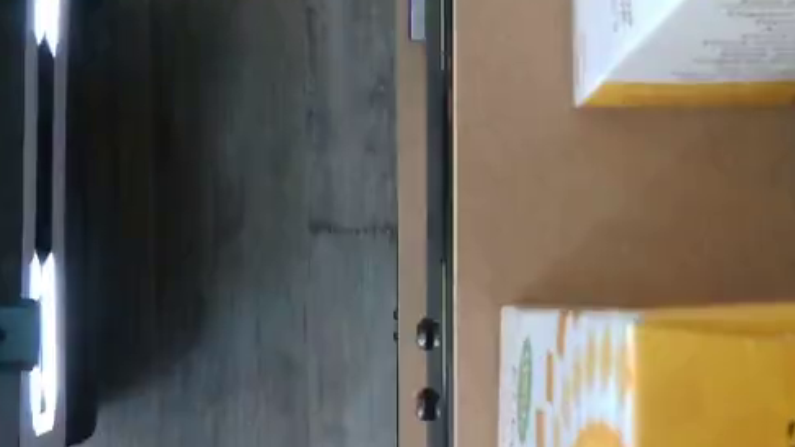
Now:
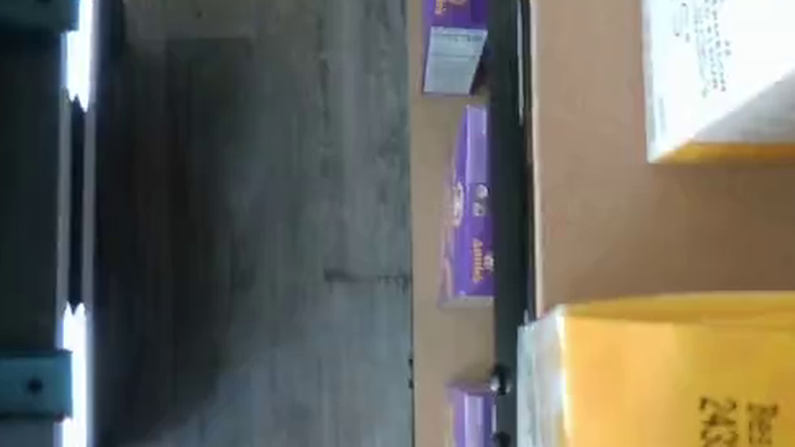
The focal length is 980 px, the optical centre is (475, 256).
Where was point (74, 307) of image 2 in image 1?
[42, 255]
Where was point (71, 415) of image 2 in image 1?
[38, 364]
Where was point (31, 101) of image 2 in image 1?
out of view
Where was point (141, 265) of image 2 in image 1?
[124, 213]
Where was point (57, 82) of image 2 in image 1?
[23, 25]
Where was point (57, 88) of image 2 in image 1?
[23, 32]
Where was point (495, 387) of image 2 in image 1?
[422, 341]
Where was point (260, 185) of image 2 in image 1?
[245, 133]
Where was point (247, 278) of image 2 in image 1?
[231, 228]
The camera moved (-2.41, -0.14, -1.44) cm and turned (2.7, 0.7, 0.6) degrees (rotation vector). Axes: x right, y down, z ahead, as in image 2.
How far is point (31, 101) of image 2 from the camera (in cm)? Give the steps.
Same point in image 1: out of view, so can't triangulate
Estimated depth ≈ 62.6 cm
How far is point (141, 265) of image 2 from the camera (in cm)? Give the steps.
Same point in image 1: (124, 213)
Lens distortion: small
With the camera's turn undone = (124, 213) rotated by (-2.7, -0.7, -0.6) degrees = (111, 263)
Disparity in x = 111 - 141 = -30 px
Pixels from centre = 111 - 475 = -364 px
Depth = (focal length * move right - pixels from centre * move ahead) / disparity = (980 * (-2.41) - (-364) * (-1.44)) / (-30) = (-2361.8 - 524.16) / (-30) = -2885.96 / (-30) = 96.2 cm
